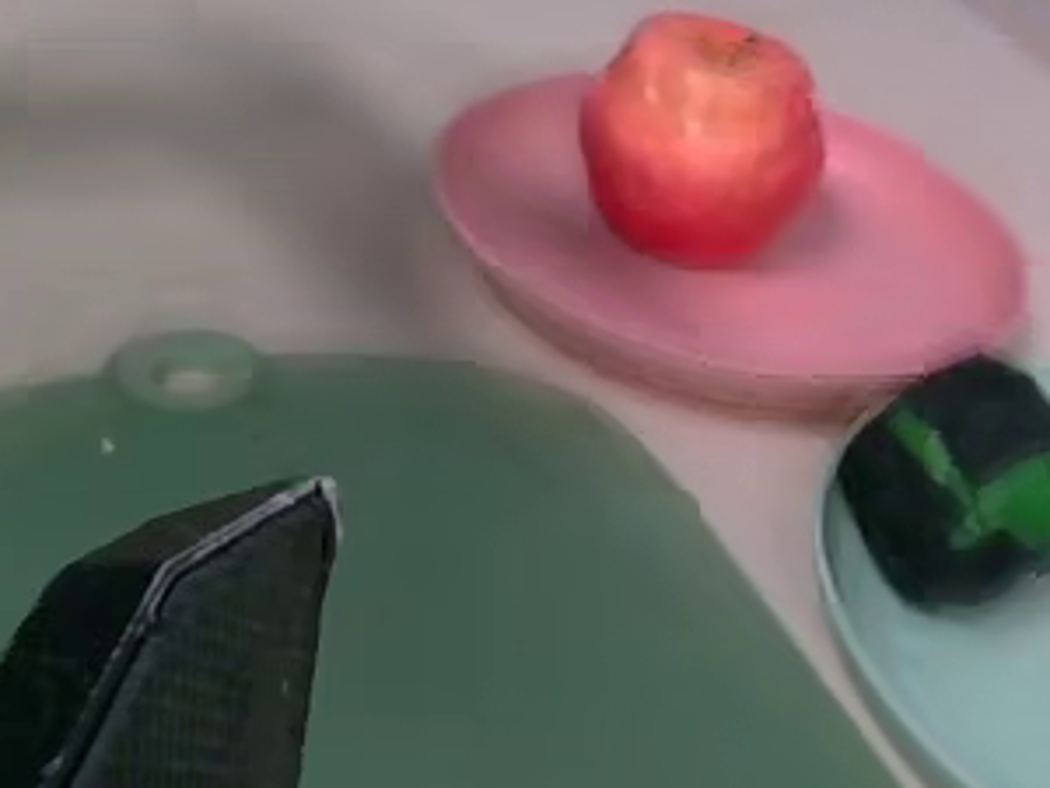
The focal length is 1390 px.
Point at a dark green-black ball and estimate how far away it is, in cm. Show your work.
Pixel: (967, 485)
Endpoints: (917, 382), (1017, 582)
Span in the image = √((1017 - 917)² + (582 - 382)²) = 224 px
Physical span ≈ 5.4 cm
Distance from the camera = focal length × physical span / span in the image = 1390 × 5.4 / 224 = 33.5 cm
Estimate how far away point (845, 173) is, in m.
0.51
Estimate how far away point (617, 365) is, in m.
0.39
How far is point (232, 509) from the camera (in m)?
0.09
